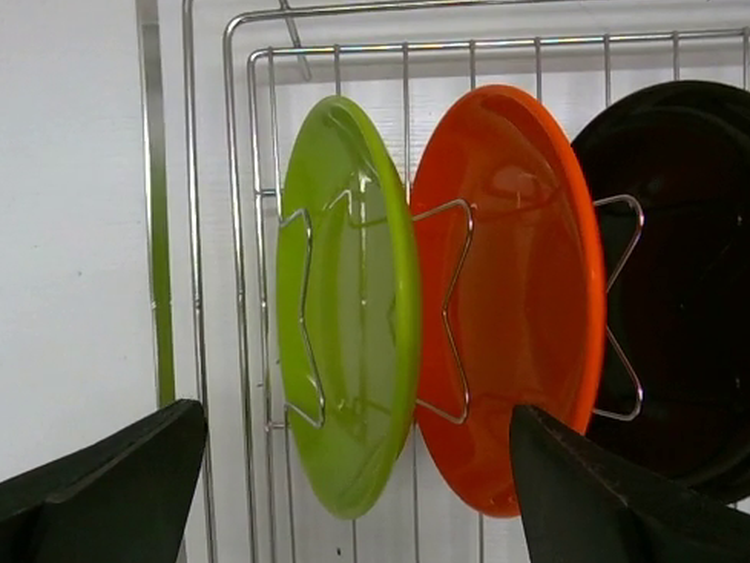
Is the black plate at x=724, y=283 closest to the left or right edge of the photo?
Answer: Right
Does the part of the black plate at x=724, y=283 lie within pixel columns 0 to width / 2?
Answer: No
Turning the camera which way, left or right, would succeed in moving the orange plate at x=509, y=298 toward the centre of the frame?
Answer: Right
